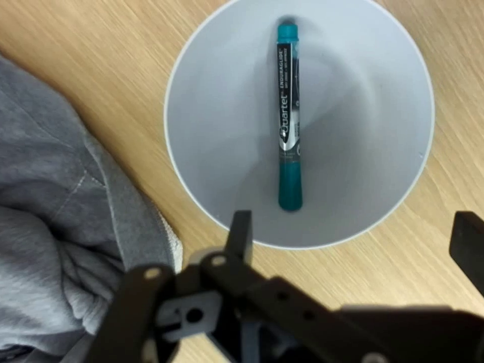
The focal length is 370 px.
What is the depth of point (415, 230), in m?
0.325
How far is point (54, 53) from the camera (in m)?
0.281
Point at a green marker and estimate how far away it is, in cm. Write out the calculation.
Pixel: (290, 111)
Opposite edges: (288, 22), (290, 211)
Span in pixels = √((290 - 288)² + (211 - 22)²) = 189 px
True span ≈ 13.4 cm
Distance = focal length × true span / span in pixels = 370 × 13.4 / 189 = 26.2 cm
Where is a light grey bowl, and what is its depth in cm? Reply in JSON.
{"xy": [218, 116], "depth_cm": 27.7}
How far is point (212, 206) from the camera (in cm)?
26.0
